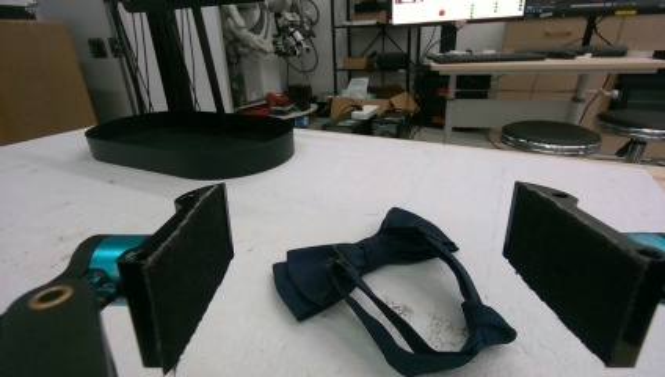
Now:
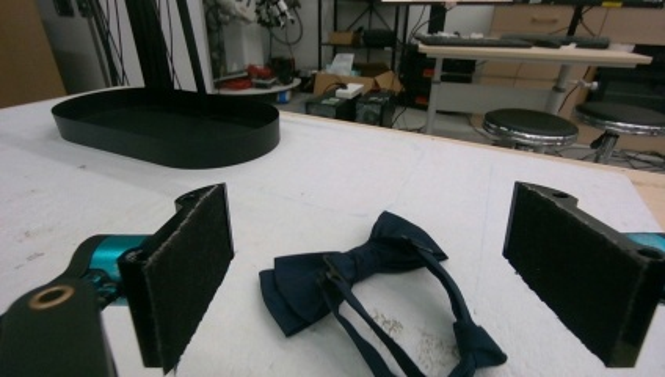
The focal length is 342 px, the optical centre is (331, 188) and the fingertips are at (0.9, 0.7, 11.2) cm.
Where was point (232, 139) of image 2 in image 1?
[248, 150]
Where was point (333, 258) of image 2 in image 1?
[343, 248]
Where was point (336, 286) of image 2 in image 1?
[345, 271]
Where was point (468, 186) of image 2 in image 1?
[479, 184]
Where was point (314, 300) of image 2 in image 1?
[325, 287]
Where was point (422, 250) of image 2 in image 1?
[431, 237]
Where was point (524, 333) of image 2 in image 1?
[537, 316]
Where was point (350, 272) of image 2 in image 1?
[360, 261]
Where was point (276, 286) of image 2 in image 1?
[289, 276]
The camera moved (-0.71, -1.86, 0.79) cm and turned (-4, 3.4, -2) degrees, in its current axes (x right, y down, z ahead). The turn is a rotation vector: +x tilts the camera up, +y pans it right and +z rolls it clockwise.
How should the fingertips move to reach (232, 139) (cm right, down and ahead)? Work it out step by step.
Same point in image 1: (248, 150)
Lens distortion: small
With the camera's turn undone = (248, 150) rotated by (4, -3.4, 2) degrees = (227, 121)
Parallax in y = 121 - 139 = -18 px
Pixels from centre = 121 - 188 = -67 px
Depth = (focal length * move down - pixels from centre * move ahead) / parallax = (342 * (-1.86) - (-67) * 0.79) / (-18) = (-636.12 - (-52.93)) / (-18) = -583.19 / (-18) = 32.4 cm
Right of the camera = (x - centre x) * depth / focal length = (232 - 331) * 32.4 / 342 = -9.4 cm
Down from the camera = (y - centre y) * depth / focal length = (139 - 188) * 32.4 / 342 = -4.6 cm
Offset = (right, down, depth) - fingertips = (-9.4, -4.6, 32.4) - (0.9, 0.7, 11.2) = (-10.3, -5.3, 21.2) cm
Is that point where the fingertips would close? no
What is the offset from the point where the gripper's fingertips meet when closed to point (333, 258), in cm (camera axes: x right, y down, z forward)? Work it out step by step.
Same point in image 1: (343, 248)
Lens distortion: small
With the camera's turn undone = (343, 248) rotated by (4, -3.4, 2) degrees = (321, 224)
Parallax in y = 224 - 258 = -34 px
Pixels from centre = 224 - 188 = 36 px
Depth = (focal length * move down - pixels from centre * move ahead) / parallax = (342 * (-1.86) - 36 * 0.79) / (-34) = (-636.12 - 28.44) / (-34) = -664.56 / (-34) = 19.5 cm
Right of the camera = (x - centre x) * depth / focal length = (333 - 331) * 19.5 / 342 = 0.1 cm
Down from the camera = (y - centre y) * depth / focal length = (258 - 188) * 19.5 / 342 = 4.0 cm
Offset = (right, down, depth) - fingertips = (0.1, 4.0, 19.5) - (0.9, 0.7, 11.2) = (-0.8, 3.3, 8.3) cm
Is that point where the fingertips would close? no
